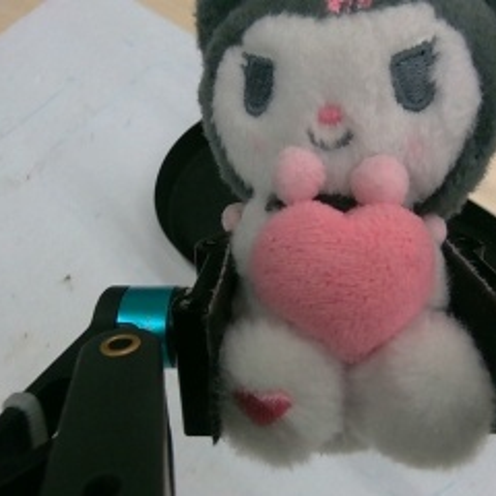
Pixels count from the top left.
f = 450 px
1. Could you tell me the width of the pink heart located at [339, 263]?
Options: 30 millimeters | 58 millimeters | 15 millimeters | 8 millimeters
30 millimeters
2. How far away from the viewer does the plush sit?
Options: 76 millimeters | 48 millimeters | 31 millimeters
76 millimeters
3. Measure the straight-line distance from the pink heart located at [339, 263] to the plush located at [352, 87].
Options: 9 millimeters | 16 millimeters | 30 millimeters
30 millimeters
